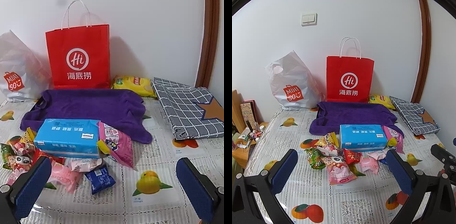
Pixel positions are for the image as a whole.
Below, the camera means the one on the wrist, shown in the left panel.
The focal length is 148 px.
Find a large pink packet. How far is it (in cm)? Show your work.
Location: (118, 146)
Edge pixels: (98, 127), (133, 158)
Apparent size = sqrt((133 - 98)^2 + (158 - 127)^2) = 47 px
Physical size: about 10.2 cm
Distance from the camera = focal length * physical size / apparent size = 148 * 10.2 / 47 = 32.1 cm
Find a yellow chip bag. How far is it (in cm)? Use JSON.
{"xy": [132, 85], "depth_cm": 57.2}
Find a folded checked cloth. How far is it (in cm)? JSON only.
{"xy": [192, 107], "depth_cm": 48.9}
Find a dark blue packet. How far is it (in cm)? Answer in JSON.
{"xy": [99, 178], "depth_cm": 27.4}
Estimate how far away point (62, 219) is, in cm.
21.2
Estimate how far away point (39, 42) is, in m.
0.549
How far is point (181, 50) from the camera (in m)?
0.586
